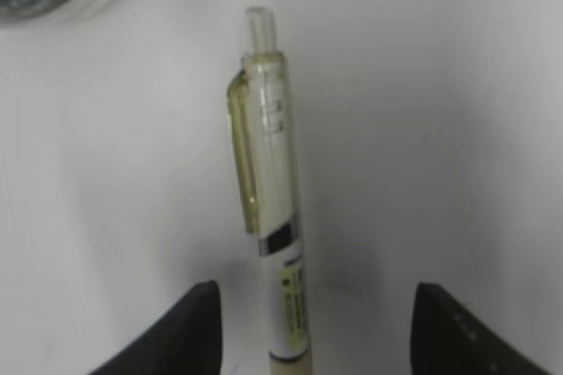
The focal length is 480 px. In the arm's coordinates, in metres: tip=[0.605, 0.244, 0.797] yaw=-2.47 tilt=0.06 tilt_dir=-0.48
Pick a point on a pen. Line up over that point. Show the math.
Pen: pixel (276, 226)
Where the gripper would land: (314, 278)
Offset right in the picture ≈ -0.010 m
Offset up in the picture ≈ 0.018 m
Picture right, in the arm's axes = (cos(yaw), sin(yaw)) = (cos(-2.47), sin(-2.47)) = (-0.783, -0.622)
Picture up, in the arm's axes = (-sin(yaw), cos(yaw)) = (0.622, -0.783)
Move = offset right × picture right + offset up × picture up = -0.010 × (-0.783, -0.622) + 0.018 × (0.622, -0.783) = (0.019, -0.008) m
Goal = tip + move = (0.605, 0.244) + (0.019, -0.008) = (0.624, 0.236) m
Distance to move = √(0.019² + (-0.008)²) = 0.021 m
Lined up to begin with (within 0.02 m)? 0.021 ≥ 0.02, so no
